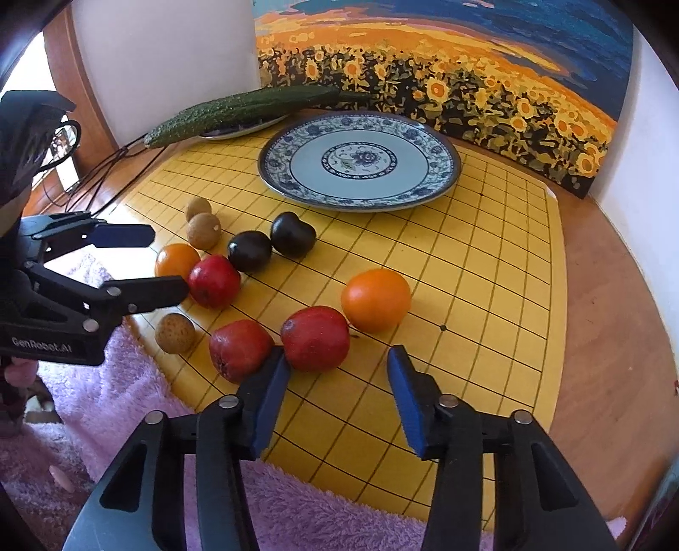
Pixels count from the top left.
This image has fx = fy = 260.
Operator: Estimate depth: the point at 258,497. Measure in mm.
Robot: About 75 millimetres from the camera.
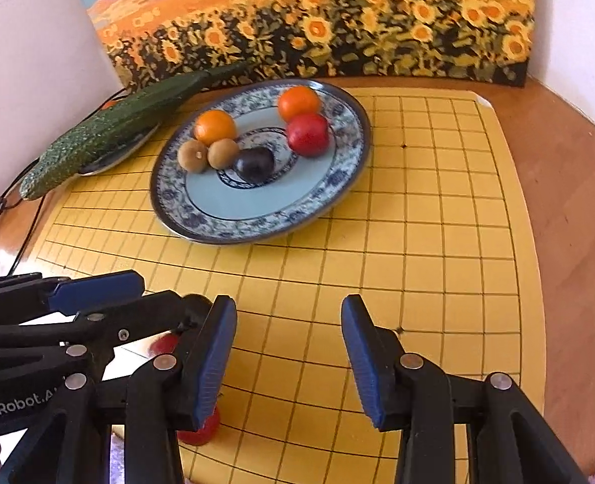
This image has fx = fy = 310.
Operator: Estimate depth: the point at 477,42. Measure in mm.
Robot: About 209 millimetres from the camera.
